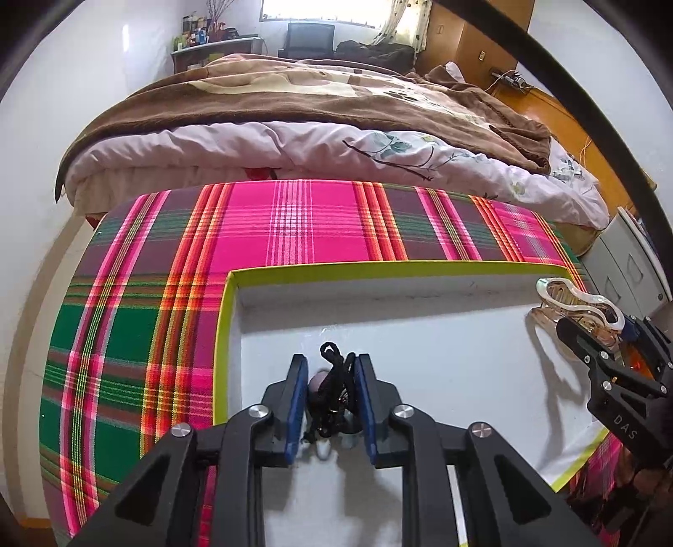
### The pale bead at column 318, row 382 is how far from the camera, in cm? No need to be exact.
11 cm

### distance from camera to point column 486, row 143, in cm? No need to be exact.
61 cm

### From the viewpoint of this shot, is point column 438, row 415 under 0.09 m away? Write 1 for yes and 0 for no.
0

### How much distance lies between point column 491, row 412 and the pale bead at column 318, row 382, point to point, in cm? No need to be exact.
11 cm

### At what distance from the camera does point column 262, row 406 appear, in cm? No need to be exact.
8 cm

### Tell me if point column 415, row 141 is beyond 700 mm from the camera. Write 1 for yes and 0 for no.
0

